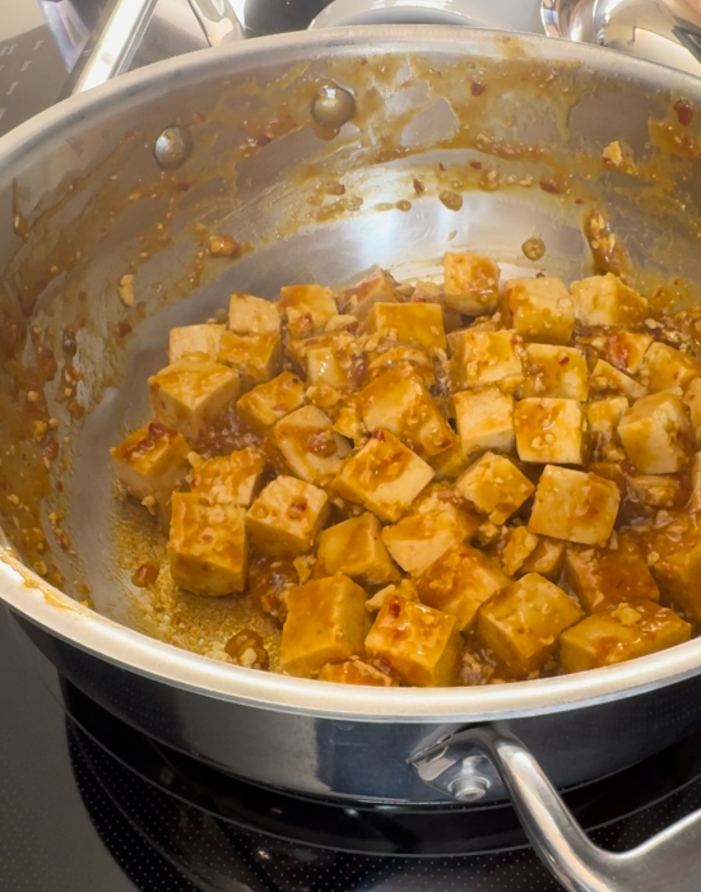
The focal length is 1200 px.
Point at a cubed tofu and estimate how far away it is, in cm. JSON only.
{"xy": [621, 636], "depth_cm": 28.0}
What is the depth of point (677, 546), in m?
0.317
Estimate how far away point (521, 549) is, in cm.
32.5
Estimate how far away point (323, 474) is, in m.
0.351
